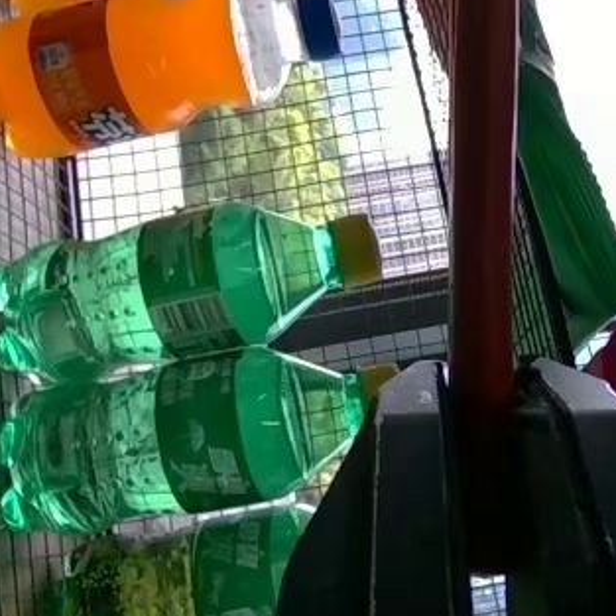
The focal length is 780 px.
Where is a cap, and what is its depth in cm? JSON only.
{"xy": [353, 235], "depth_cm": 31.9}
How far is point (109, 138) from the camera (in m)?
0.34
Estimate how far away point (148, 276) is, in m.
0.30
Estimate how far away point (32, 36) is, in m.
0.32
